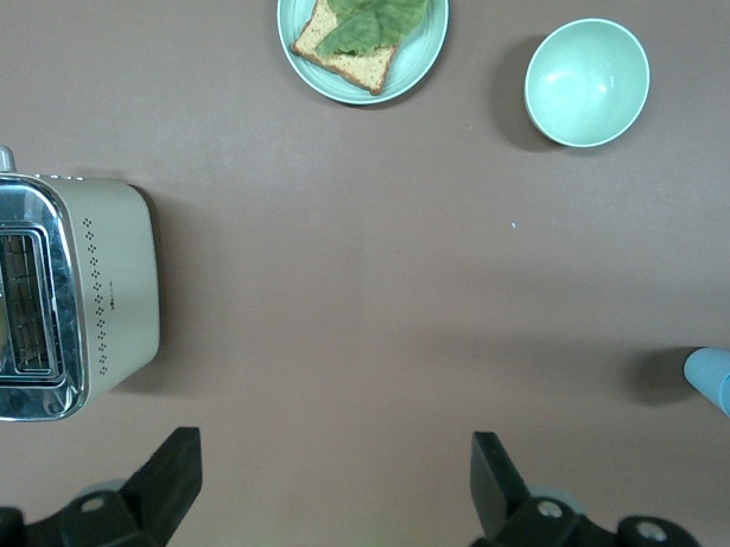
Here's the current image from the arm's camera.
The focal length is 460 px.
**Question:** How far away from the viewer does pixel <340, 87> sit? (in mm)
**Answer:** roughly 560 mm

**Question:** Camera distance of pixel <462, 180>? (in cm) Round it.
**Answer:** roughly 58 cm

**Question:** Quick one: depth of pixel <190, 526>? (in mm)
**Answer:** roughly 678 mm

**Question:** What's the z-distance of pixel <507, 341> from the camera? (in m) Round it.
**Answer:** roughly 0.61 m

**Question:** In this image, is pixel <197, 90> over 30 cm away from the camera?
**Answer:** yep

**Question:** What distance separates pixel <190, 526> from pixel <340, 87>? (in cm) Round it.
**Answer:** roughly 66 cm

